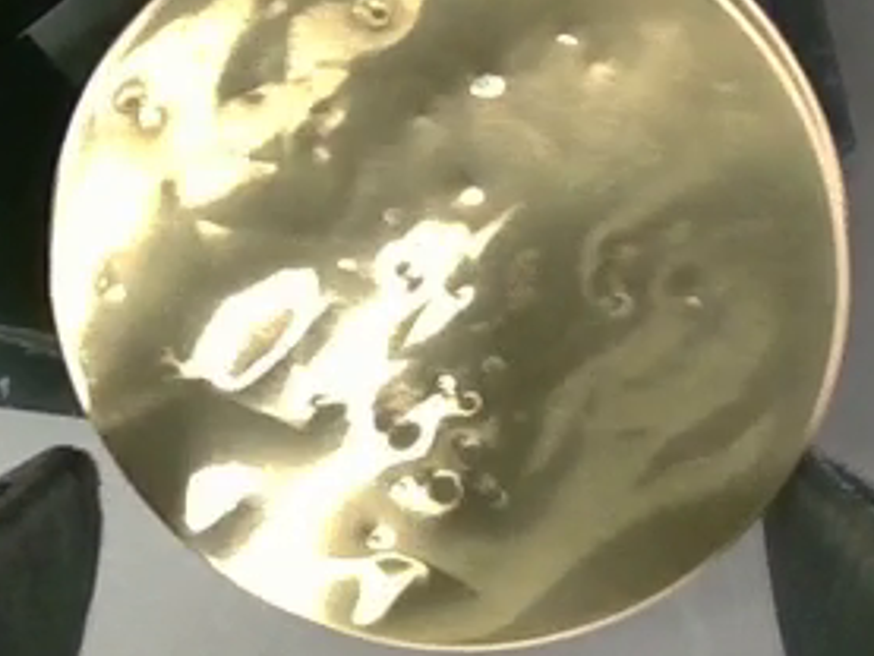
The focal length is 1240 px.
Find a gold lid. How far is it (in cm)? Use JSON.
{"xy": [452, 257], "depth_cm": 12.2}
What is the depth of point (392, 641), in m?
0.135
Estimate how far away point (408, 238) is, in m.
0.122
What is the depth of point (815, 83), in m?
0.148
